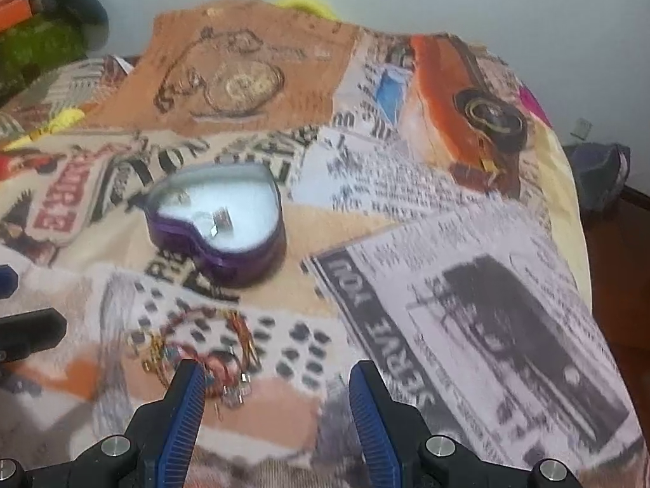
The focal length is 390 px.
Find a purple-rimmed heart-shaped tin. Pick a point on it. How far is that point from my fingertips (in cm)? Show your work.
Where the fingertips would meet: at (274, 384), depth ≈ 12.9 cm
Purple-rimmed heart-shaped tin: at (219, 215), depth ≈ 26.4 cm
Ahead = object depth − fingertip depth = 26.4 − 12.9 = 13.5 cm
Right of the fingertips ≈ -3.6 cm
Down from the fingertips ≈ -7.8 cm
Distance = √(ahead² + right² + down²) = √(13.5² + (-3.6)² + (-7.8)²) = 16.0 cm
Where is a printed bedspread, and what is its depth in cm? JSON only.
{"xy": [438, 258], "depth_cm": 27.7}
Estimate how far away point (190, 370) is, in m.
0.12
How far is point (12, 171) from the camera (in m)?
0.36
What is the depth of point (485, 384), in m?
0.20
